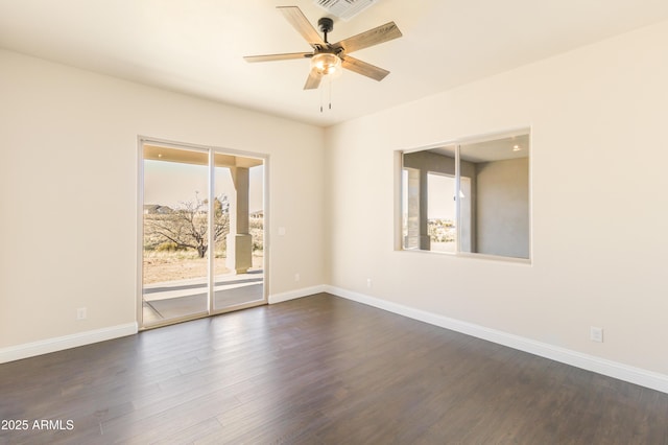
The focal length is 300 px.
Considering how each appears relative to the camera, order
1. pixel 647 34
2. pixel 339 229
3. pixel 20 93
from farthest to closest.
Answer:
pixel 339 229, pixel 20 93, pixel 647 34

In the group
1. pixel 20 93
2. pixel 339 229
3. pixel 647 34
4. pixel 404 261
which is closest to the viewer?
pixel 647 34

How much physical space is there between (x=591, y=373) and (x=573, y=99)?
2.54 m

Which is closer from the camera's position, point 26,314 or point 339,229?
point 26,314

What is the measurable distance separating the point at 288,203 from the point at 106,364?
3.13 m

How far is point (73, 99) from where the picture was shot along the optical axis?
10.8 feet

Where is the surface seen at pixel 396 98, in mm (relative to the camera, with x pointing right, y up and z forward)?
(845, 1683, 4121)

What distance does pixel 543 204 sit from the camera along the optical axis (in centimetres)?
311

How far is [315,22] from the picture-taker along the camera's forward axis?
2455mm

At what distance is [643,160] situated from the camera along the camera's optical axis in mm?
2557

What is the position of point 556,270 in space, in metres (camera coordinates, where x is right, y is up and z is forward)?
(2.22, -0.47, 3.01)

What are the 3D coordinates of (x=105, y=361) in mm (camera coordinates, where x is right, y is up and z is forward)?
(-2221, -1357, 2949)

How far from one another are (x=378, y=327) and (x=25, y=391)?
3386 mm

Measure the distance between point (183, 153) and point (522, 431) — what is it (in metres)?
4.58

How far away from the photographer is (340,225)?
535 centimetres

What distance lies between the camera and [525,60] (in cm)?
307

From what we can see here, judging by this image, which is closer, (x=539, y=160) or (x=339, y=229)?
(x=539, y=160)

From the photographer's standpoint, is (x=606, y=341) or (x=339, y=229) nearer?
(x=606, y=341)

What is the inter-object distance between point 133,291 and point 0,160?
1.80 metres

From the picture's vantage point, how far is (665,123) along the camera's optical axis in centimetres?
246

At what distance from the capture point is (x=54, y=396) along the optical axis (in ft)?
7.83

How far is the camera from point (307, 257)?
5.39 meters

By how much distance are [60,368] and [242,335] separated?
5.45 feet
